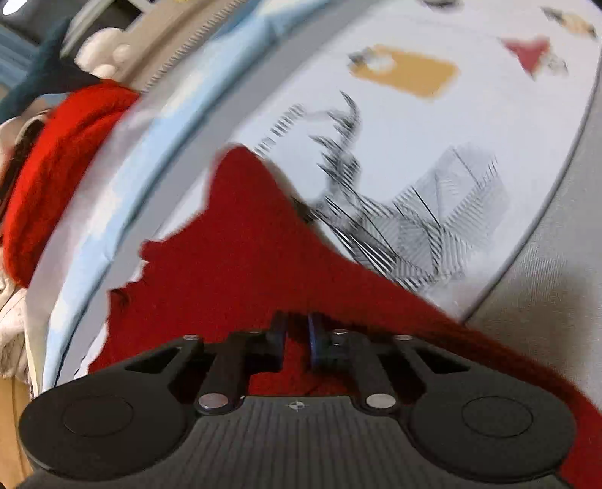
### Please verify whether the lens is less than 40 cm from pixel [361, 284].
Yes

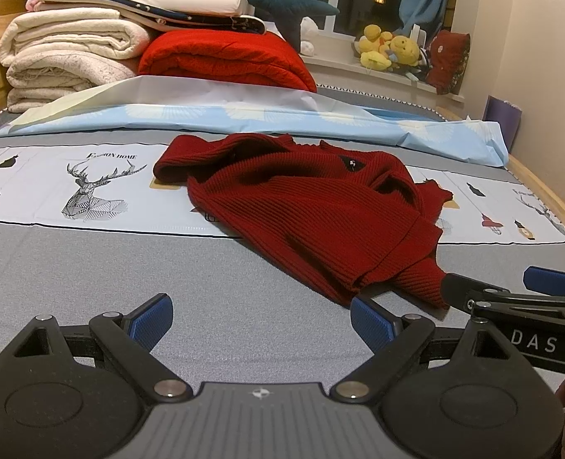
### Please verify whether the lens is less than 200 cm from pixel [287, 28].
Yes

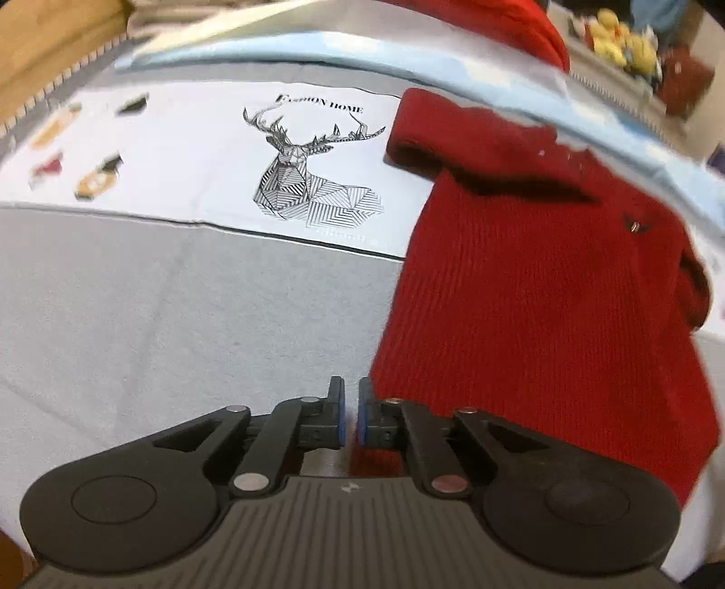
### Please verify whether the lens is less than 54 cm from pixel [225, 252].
Yes

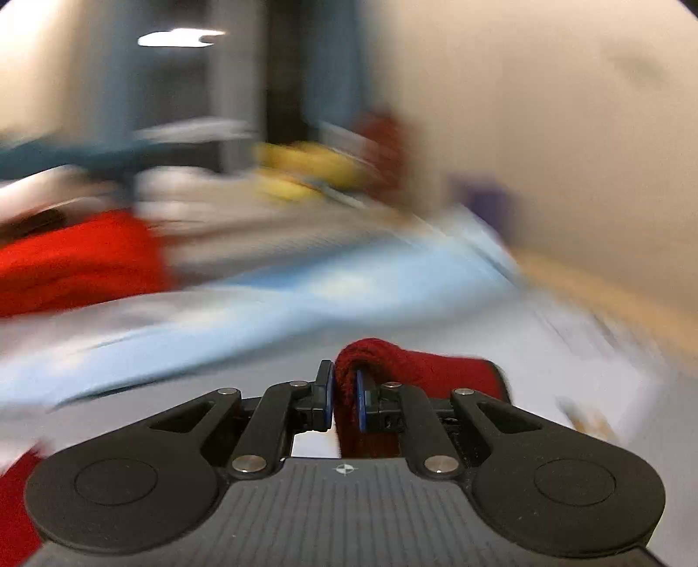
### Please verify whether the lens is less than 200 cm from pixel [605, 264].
Yes

